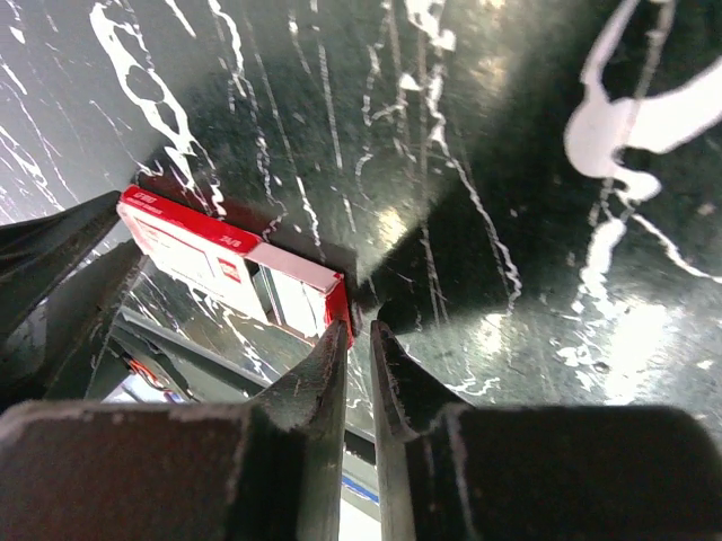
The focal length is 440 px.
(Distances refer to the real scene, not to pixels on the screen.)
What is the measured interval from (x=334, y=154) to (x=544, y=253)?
0.05 meters

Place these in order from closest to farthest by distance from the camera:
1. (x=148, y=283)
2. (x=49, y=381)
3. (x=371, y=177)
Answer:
(x=371, y=177), (x=49, y=381), (x=148, y=283)

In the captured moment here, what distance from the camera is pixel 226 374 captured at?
324 mm

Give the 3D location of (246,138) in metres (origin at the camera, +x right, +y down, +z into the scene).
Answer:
(-0.033, -0.038, 0.120)

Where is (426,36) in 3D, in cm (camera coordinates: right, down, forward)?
(1.1, -4.1, 7.5)

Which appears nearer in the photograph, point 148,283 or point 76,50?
point 76,50

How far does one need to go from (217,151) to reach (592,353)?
11.7 cm

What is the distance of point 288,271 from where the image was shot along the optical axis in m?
0.14

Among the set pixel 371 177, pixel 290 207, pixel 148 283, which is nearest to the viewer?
pixel 371 177

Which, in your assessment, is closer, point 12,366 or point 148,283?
point 12,366

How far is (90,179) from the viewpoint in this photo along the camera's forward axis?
203mm

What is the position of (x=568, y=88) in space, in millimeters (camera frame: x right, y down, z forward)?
(32, -29, 69)

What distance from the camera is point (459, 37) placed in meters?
0.07

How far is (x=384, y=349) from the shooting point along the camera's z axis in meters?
0.11

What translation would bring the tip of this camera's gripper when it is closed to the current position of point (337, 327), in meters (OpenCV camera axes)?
(-0.007, -0.004, -0.015)

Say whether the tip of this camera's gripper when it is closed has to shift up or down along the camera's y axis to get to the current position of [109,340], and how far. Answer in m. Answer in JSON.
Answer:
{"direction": "down", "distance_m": 0.043}

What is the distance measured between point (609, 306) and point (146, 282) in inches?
10.09

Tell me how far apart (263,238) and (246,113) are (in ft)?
0.16

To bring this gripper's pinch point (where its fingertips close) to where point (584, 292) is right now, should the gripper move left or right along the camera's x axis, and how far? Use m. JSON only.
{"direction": "right", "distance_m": 0.049}

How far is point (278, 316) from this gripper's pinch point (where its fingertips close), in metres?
0.04

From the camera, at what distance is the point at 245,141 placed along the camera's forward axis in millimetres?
122

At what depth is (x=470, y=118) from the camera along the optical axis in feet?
0.27

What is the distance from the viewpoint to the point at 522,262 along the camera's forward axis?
0.10 metres

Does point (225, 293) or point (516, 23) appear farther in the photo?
point (225, 293)

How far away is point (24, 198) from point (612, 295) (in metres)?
0.35

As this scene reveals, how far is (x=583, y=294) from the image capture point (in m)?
0.09
